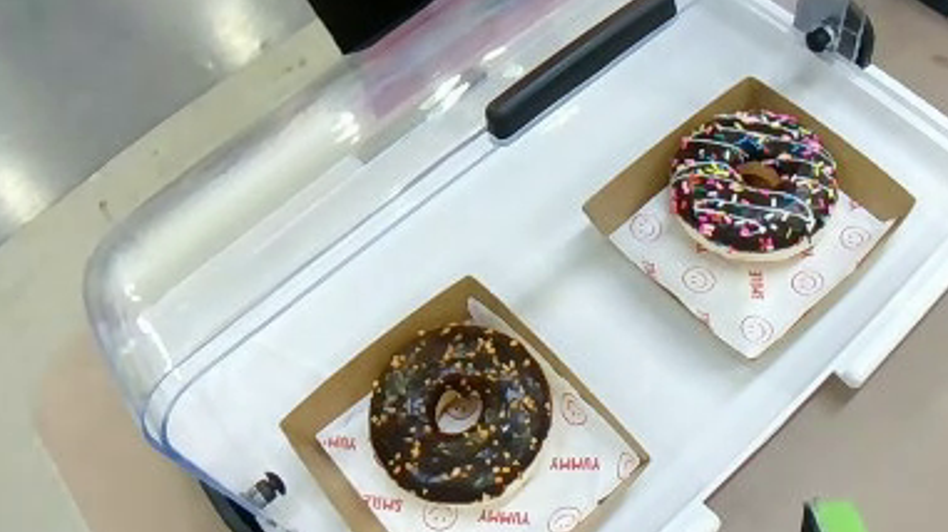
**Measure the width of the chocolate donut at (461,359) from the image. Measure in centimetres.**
That'd be about 9.0 cm.

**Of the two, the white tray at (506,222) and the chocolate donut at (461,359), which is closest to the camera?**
I'd say the chocolate donut.

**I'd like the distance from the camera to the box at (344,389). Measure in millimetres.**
462 mm.

